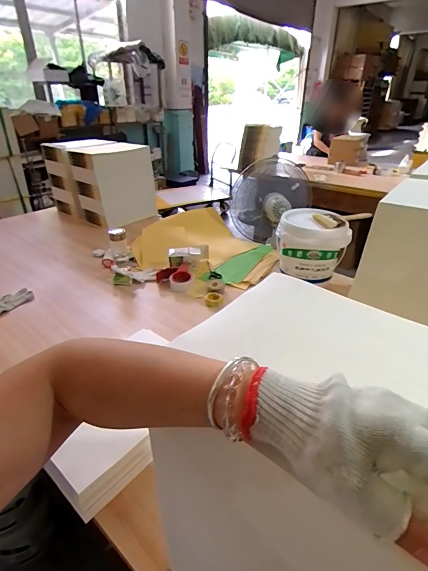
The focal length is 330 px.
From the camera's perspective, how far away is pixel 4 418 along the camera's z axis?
258 mm

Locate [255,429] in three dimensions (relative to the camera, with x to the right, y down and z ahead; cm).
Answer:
(2.8, 9.9, 22.5)

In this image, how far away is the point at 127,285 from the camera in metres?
1.312

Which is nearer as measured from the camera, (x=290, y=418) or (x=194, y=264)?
(x=290, y=418)

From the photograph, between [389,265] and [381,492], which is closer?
[381,492]

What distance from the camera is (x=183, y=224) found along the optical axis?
1601 mm

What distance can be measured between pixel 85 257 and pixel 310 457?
1542 millimetres

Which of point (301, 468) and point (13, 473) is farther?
point (13, 473)

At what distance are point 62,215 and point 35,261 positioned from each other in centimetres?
59.9

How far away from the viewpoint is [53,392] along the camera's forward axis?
276 mm

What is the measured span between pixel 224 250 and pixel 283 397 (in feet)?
4.469

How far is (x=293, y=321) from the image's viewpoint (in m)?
0.402

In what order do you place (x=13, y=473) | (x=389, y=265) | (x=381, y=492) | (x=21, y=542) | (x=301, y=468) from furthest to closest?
(x=21, y=542) → (x=389, y=265) → (x=13, y=473) → (x=301, y=468) → (x=381, y=492)

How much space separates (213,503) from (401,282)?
0.578 m

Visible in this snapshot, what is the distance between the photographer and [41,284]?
5.154 ft

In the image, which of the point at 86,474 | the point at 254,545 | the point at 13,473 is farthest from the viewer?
the point at 86,474

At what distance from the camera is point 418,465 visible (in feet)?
0.589

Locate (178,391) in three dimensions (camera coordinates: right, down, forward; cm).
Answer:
(-2.7, 7.9, 24.5)

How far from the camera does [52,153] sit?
1.826 metres

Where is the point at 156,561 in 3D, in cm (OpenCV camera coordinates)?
(-9.8, 46.9, 55.9)

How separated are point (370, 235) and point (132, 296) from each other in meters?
0.885

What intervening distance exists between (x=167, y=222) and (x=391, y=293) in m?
1.128

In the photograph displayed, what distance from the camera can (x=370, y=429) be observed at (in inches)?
7.61
